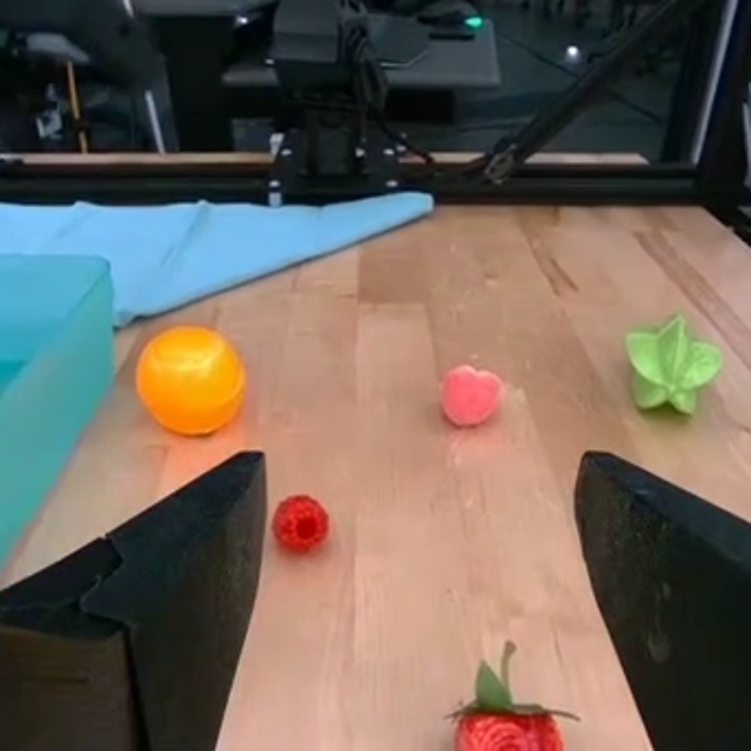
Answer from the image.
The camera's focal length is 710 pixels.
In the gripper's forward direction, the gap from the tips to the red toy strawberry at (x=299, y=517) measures 15.8 centimeters.
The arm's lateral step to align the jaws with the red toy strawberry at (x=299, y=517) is 3.7 centimeters left.
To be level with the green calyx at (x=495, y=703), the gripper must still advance 7.2 centimeters.
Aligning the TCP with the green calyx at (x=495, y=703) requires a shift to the right.
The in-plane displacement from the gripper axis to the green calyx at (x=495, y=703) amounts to 3.0 centimeters right and 11.7 centimeters down.
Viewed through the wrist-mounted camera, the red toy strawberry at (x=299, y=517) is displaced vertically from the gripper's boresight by 10.5 centimeters down.
